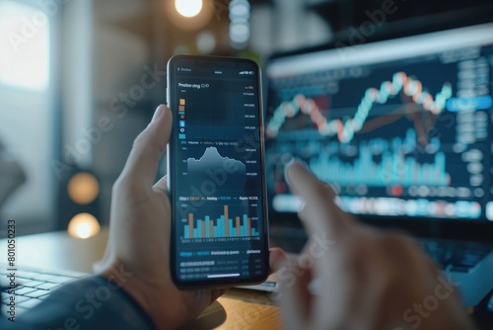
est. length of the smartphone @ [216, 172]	148 millimetres.
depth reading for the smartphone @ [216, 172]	397 millimetres.
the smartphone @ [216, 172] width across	62 millimetres.
